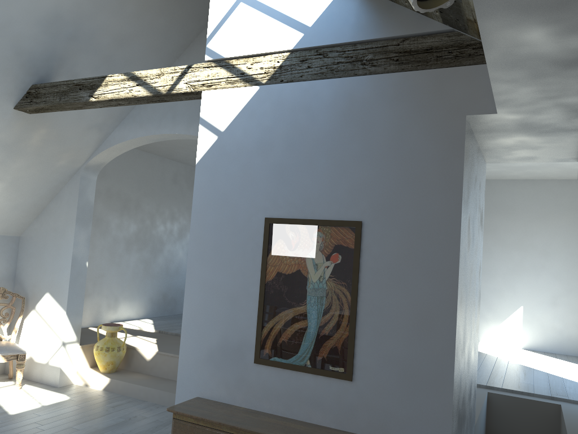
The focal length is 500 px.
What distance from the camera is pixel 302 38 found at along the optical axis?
3.68 meters

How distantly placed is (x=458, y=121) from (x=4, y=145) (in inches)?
185

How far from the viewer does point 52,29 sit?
183 inches

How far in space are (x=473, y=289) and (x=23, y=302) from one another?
554 cm

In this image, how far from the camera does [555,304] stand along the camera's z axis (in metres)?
8.43

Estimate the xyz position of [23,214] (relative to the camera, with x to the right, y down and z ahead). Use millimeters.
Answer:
(-3409, -33, 6425)

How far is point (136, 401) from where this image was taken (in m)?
5.83

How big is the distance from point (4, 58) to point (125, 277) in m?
4.61

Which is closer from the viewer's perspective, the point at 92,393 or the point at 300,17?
the point at 300,17

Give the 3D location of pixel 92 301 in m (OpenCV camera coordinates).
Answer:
(-3.09, 1.33, 7.88)

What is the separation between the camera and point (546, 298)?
27.9ft

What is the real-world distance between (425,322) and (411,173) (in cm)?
95

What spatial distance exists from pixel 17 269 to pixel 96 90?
11.0 ft

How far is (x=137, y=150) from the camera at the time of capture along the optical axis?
866cm

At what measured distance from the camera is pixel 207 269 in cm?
384

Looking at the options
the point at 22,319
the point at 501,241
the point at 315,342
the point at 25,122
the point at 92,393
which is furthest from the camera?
the point at 501,241

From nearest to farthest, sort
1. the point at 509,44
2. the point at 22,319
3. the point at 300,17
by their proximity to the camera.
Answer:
the point at 509,44
the point at 300,17
the point at 22,319

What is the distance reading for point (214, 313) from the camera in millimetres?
3776

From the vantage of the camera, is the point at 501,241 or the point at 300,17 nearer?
the point at 300,17

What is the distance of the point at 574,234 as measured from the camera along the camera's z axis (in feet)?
27.6

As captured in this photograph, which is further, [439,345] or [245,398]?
[245,398]

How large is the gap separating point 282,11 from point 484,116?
67.2 inches

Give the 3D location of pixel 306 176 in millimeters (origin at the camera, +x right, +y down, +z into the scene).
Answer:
(126, -291, 3554)
